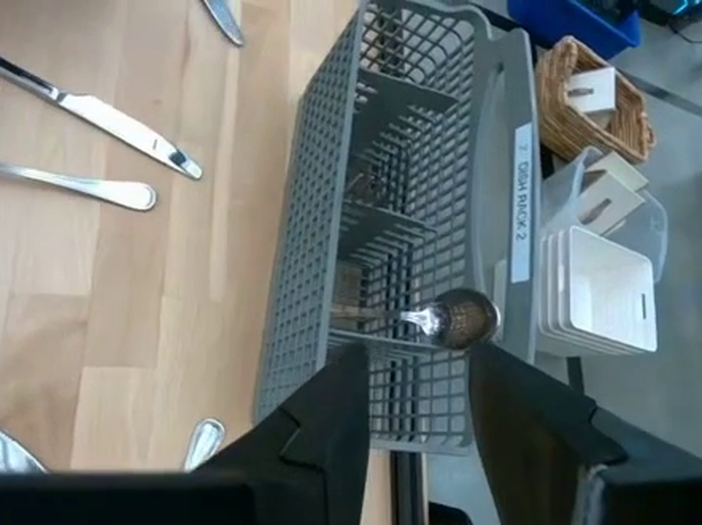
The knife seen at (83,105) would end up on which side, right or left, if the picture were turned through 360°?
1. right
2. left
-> 2.
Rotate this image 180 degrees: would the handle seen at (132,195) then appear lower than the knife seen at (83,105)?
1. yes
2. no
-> 2.
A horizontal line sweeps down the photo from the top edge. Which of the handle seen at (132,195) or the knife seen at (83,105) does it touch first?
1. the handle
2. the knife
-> 2.
